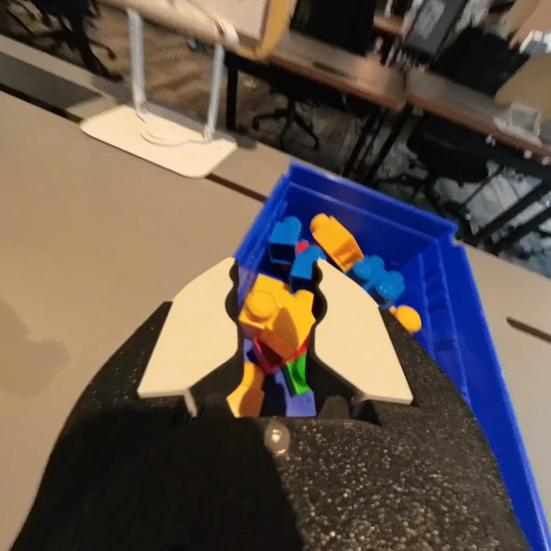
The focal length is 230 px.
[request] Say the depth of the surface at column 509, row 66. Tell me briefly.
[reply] The camera sees the surface at column 509, row 66 at a depth of 1516 millimetres.
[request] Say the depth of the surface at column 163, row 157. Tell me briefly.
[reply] The camera sees the surface at column 163, row 157 at a depth of 387 millimetres.
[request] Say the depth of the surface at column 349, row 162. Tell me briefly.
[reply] The camera sees the surface at column 349, row 162 at a depth of 1788 millimetres.
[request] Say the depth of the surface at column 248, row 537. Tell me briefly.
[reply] The camera sees the surface at column 248, row 537 at a depth of 37 millimetres.
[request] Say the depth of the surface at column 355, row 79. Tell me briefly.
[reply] The camera sees the surface at column 355, row 79 at a depth of 1278 millimetres.
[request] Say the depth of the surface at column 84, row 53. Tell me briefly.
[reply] The camera sees the surface at column 84, row 53 at a depth of 1872 millimetres.
